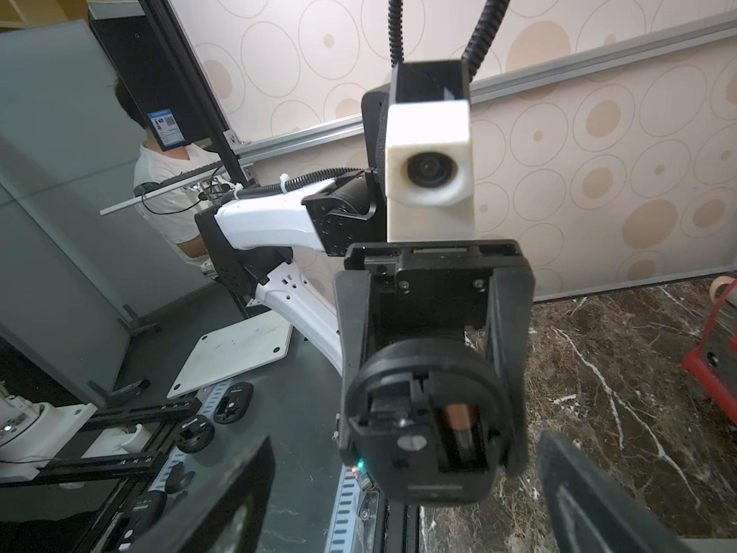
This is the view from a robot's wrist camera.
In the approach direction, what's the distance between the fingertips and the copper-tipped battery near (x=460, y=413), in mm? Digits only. 13
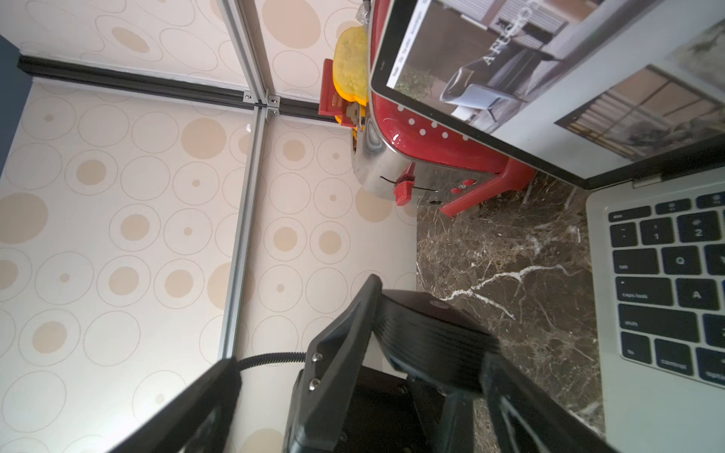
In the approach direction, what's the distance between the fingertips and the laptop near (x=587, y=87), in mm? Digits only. 92
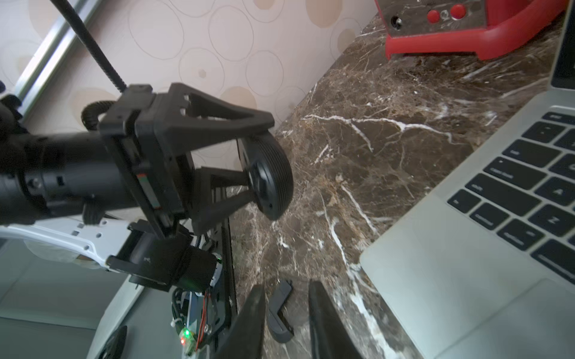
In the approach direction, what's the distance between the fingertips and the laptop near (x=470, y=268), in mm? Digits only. 42
